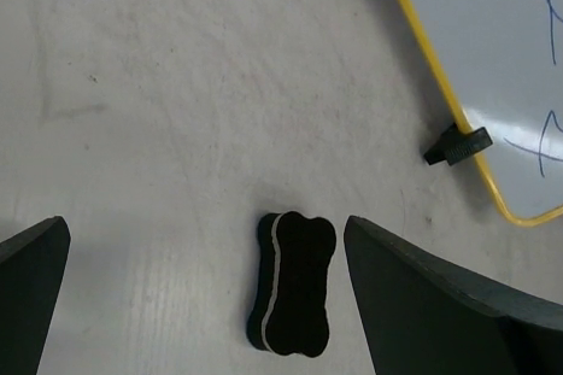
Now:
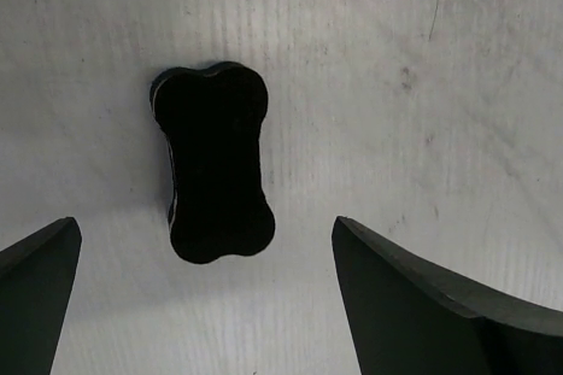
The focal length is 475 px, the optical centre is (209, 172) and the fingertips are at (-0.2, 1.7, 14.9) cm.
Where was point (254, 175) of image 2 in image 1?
[323, 293]
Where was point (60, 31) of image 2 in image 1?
[218, 168]
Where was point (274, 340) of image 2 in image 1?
out of view
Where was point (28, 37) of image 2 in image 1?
[198, 165]
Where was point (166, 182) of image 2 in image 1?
[252, 292]
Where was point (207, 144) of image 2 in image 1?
[301, 261]
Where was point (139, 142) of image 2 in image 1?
[242, 258]
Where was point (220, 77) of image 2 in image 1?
[316, 220]
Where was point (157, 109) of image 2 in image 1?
[278, 229]
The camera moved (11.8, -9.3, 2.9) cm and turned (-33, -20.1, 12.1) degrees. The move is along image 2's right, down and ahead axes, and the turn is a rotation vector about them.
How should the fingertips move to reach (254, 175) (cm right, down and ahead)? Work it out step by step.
In image 1: (323, 293)
Lens distortion: small
Corrected for the turn = (323, 293) rotated by (33, 20.1, -12.1) degrees = (534, -49)
Disparity in x = 534 - 254 = 280 px
Pixels from centre = 534 - 209 = 325 px
Depth = (focal length * move right - pixels from centre * move ahead) / disparity = (475 * 11.8 - 325 * 2.9) / 280 = (5605 - 942.5) / 280 = 4662.5 / 280 = 16.7 cm
Right of the camera = (x - centre x) * depth / focal length = (254 - 209) * 16.7 / 475 = 1.6 cm
Down from the camera = (y - centre y) * depth / focal length = (175 - 172) * 16.7 / 475 = 0.1 cm
From the fingertips = (right, down, depth) - fingertips = (1.6, 0.1, 16.7) - (-0.2, 1.7, 14.9) = (1.8, -1.6, 1.8) cm
Is that point where the fingertips would close? no
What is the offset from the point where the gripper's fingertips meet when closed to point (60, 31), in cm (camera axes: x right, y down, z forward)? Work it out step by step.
In image 1: (218, 168)
Lens distortion: small
Corrected for the turn = (218, 168) rotated by (33, 20.1, -12.1) degrees = (381, -182)
Disparity in x = 381 - 60 = 321 px
Pixels from centre = 381 - 209 = 172 px
Depth = (focal length * move right - pixels from centre * move ahead) / disparity = (475 * 11.8 - 172 * 2.9) / 321 = (5605 - 498.8) / 321 = 5106.2 / 321 = 15.9 cm
Right of the camera = (x - centre x) * depth / focal length = (60 - 209) * 15.9 / 475 = -5.0 cm
Down from the camera = (y - centre y) * depth / focal length = (31 - 172) * 15.9 / 475 = -4.7 cm
From the fingertips = (right, down, depth) - fingertips = (-5.0, -4.7, 15.9) - (-0.2, 1.7, 14.9) = (-4.8, -6.4, 1.0) cm
Is that point where the fingertips would close? no
